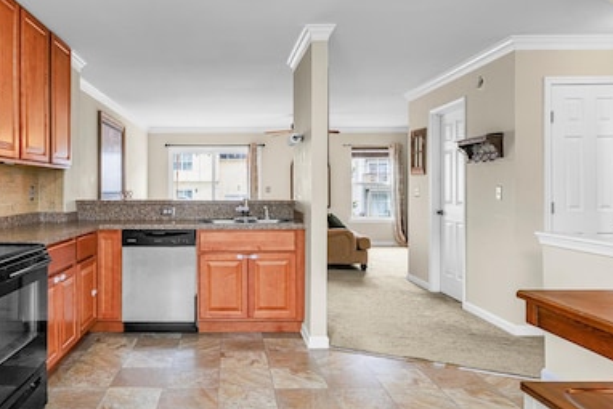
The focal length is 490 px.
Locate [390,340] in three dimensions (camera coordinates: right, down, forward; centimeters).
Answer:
(62, 106, 402)

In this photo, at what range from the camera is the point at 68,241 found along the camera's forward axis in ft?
9.96

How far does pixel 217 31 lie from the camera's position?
3626 mm

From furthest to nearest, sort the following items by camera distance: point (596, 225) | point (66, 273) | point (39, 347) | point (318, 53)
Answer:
point (596, 225)
point (318, 53)
point (66, 273)
point (39, 347)

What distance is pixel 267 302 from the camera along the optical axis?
13.1 feet

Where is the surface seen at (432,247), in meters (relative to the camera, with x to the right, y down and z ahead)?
(1.38, 0.48, 5.87)

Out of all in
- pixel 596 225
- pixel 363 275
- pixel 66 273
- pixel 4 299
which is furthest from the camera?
pixel 363 275

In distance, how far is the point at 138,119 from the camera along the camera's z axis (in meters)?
8.24

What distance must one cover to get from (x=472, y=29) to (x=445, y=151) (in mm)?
2000

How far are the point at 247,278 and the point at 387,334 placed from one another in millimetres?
1231

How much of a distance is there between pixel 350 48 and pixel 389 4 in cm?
105

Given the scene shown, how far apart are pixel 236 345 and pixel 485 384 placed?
65.3 inches

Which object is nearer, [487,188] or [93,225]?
[93,225]

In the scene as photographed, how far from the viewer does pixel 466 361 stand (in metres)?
3.60

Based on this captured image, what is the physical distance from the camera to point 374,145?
1012 centimetres

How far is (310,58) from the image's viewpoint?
12.1 ft

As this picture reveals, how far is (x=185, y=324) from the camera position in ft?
12.9

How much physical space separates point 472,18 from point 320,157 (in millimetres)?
1437

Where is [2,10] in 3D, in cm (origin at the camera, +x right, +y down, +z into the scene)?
(-179, -115, 258)

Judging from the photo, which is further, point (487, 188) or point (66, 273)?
point (487, 188)

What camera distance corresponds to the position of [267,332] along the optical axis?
4042 mm

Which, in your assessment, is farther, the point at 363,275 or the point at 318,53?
the point at 363,275

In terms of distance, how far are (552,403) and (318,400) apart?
1.53 m
